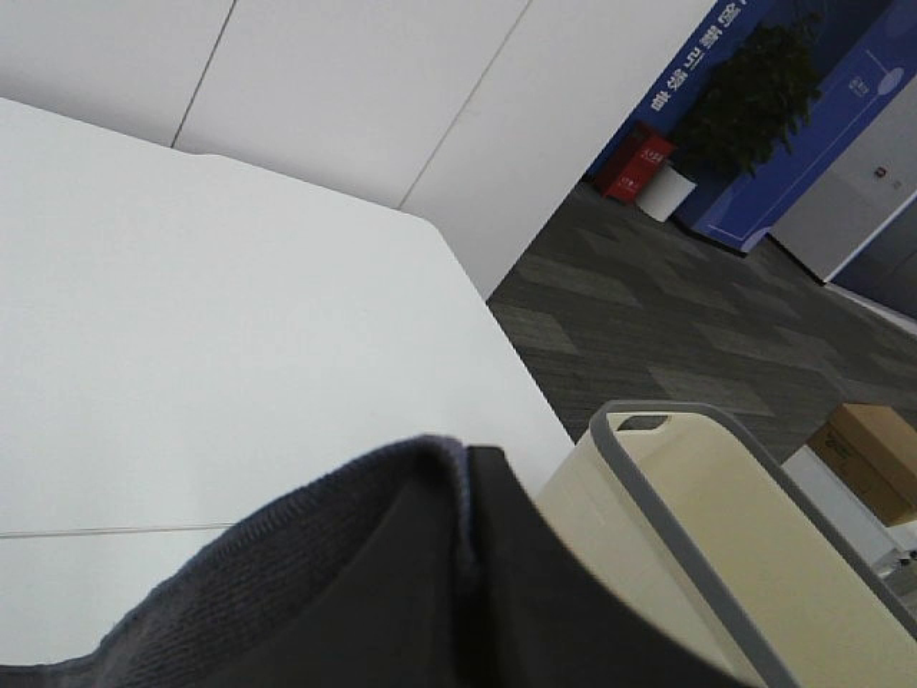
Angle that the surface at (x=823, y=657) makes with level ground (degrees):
81°
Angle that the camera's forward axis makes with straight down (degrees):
61°
